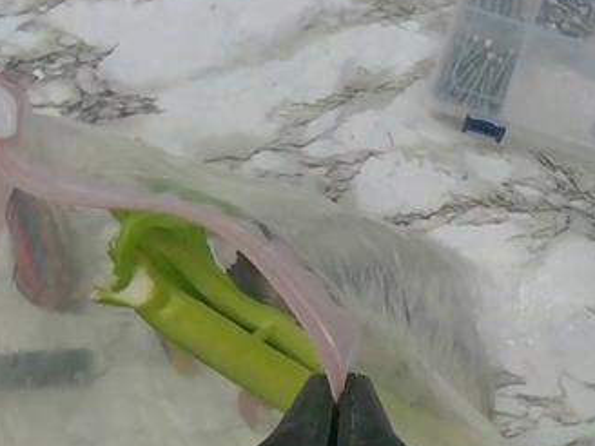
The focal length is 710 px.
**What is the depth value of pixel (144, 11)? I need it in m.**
0.527 meters

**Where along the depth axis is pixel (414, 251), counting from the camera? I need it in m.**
0.472 meters

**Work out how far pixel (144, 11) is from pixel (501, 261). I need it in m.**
0.303 meters

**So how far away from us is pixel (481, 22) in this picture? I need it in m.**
0.456 meters

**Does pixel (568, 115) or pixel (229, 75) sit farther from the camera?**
pixel (229, 75)

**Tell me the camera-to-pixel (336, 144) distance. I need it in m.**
0.493 meters

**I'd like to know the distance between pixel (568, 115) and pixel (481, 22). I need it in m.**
0.081 meters

